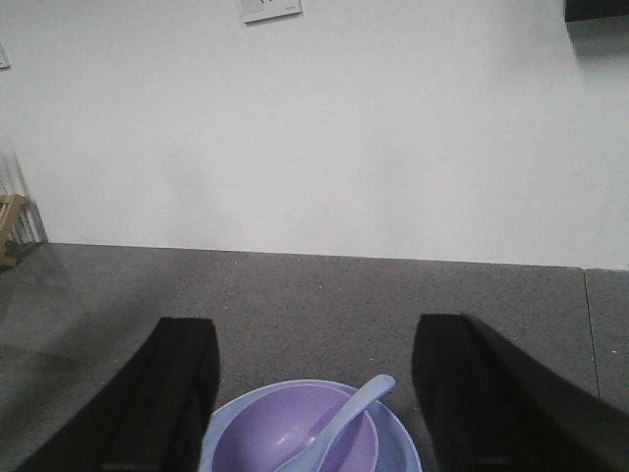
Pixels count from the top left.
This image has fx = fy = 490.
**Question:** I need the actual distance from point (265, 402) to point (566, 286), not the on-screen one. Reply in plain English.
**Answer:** Straight-line distance, point (265, 402) to point (566, 286): 39.8 cm.

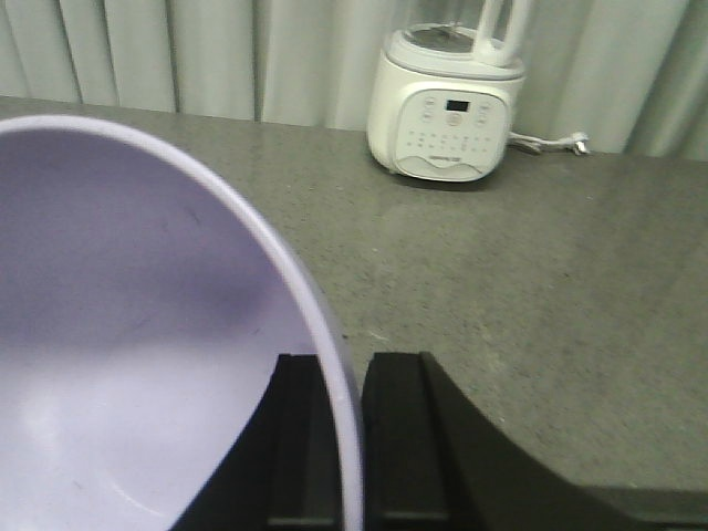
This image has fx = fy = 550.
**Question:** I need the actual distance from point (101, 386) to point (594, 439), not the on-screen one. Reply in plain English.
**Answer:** Straight-line distance, point (101, 386) to point (594, 439): 44.3 cm.

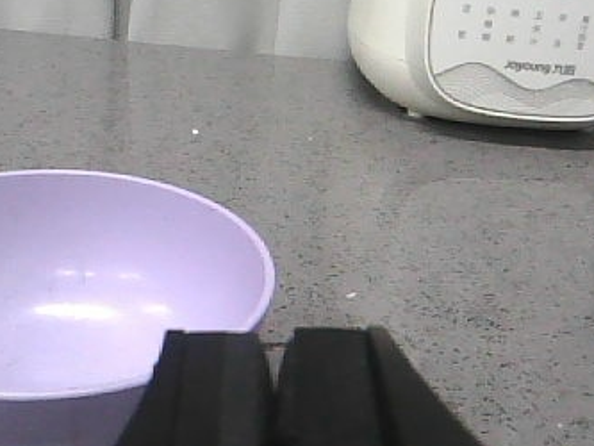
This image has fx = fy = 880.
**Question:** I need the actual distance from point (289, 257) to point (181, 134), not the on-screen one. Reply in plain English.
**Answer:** Straight-line distance, point (289, 257) to point (181, 134): 16.4 cm.

